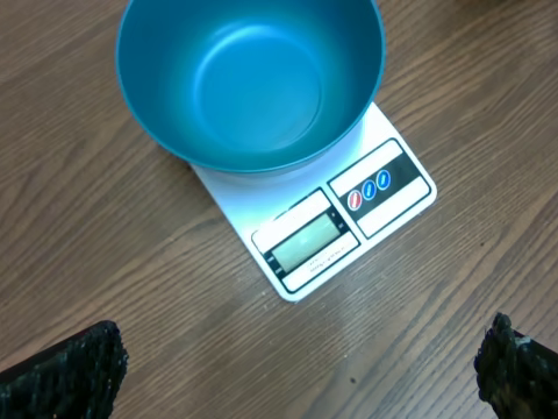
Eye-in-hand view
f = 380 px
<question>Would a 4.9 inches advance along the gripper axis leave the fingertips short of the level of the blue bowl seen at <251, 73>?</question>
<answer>Yes</answer>
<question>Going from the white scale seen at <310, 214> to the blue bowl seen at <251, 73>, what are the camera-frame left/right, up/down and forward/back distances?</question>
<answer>Left by 1.8 inches, up by 4.4 inches, forward by 0.1 inches</answer>
